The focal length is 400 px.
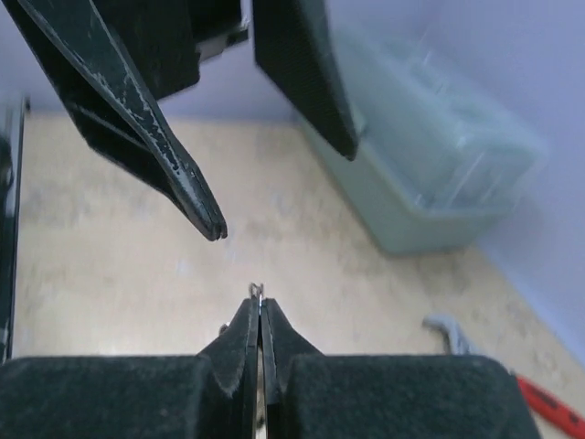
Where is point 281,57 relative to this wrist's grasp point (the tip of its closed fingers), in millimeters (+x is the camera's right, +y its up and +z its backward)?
(7, 96, -19)

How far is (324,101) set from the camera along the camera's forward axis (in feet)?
0.52

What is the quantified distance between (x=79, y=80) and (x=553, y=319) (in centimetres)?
73.2

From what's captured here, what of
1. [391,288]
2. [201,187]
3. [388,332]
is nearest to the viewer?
[201,187]

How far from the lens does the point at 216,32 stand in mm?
182

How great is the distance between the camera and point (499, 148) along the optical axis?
1.705 feet

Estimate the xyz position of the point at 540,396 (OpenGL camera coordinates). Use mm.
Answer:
(308, -220, -508)

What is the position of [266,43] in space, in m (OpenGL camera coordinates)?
(-0.012, 0.076, -0.172)

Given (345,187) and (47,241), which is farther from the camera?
(345,187)

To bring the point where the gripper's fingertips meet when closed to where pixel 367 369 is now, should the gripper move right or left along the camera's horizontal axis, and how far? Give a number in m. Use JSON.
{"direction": "right", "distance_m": 0.018}

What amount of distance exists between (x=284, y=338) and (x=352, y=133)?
0.09 metres

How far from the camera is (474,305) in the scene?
2.009 ft

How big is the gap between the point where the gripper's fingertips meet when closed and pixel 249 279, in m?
0.37

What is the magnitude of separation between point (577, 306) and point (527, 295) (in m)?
0.07

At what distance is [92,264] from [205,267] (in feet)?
0.44

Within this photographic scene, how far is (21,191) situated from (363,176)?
48.5cm

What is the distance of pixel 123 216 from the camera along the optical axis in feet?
1.69

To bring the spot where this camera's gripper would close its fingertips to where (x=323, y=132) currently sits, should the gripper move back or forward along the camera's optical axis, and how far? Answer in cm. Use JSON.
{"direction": "forward", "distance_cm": 2.2}

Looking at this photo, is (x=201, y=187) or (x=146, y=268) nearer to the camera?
(x=201, y=187)

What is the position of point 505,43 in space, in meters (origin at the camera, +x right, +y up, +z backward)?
(0.362, 0.300, -0.701)

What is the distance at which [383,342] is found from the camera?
1.665ft

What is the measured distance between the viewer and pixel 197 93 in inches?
28.52

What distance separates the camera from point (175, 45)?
165 millimetres

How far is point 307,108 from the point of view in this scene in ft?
0.56

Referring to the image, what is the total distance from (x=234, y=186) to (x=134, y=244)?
19.8 centimetres

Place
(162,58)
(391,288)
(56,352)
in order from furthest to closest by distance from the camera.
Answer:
(391,288) > (56,352) > (162,58)

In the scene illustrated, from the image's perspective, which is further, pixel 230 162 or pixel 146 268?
pixel 230 162
